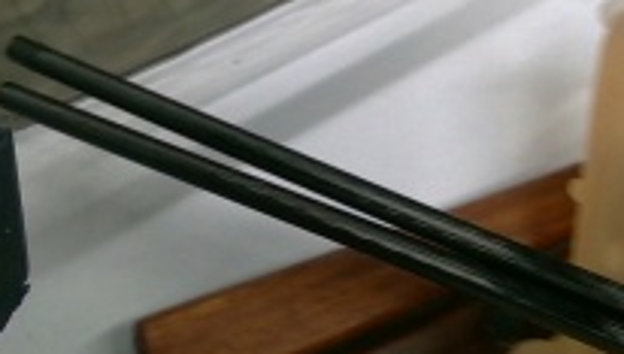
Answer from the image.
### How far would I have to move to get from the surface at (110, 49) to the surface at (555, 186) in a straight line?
0.094 meters.

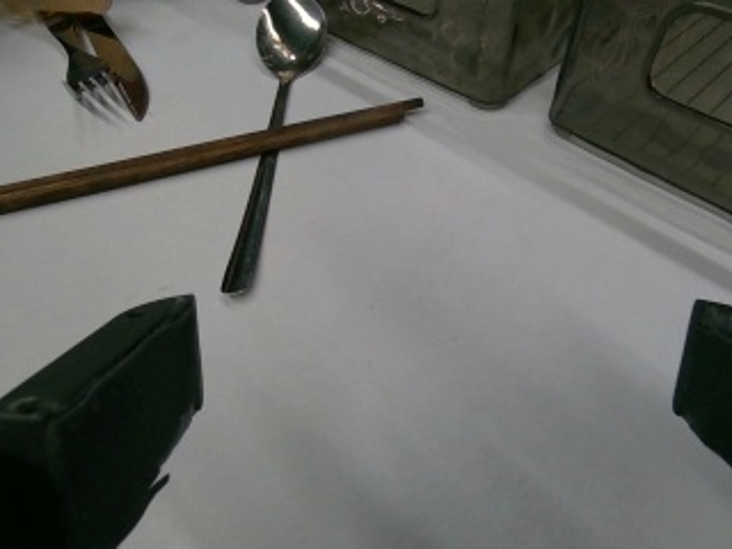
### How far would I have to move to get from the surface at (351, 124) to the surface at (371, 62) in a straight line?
0.056 meters.

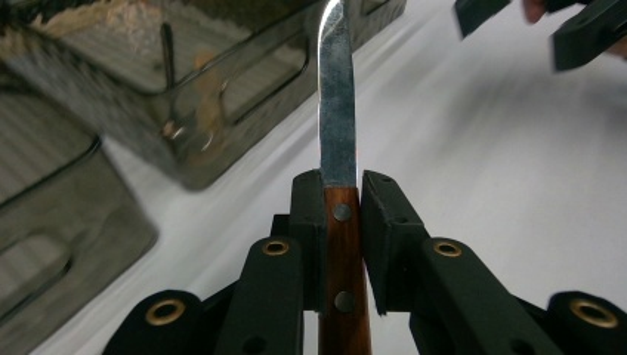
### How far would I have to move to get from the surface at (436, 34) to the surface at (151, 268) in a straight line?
0.339 meters.

